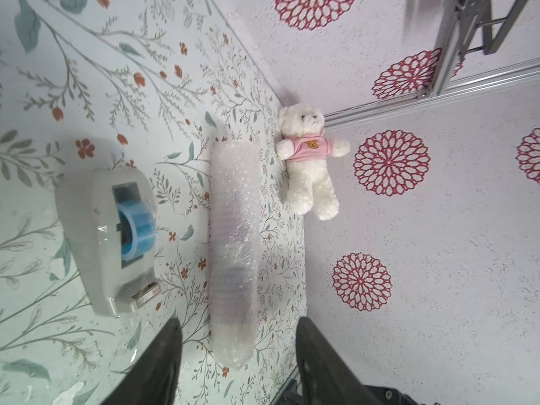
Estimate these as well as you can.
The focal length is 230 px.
The estimated depth of pixel (248, 69) from the camera is 48.2 cm.
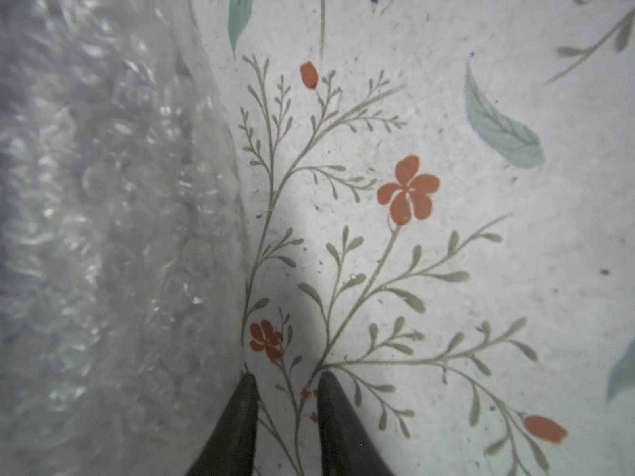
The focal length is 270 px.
The estimated depth of pixel (606, 298) from the camera is 7.9 cm.
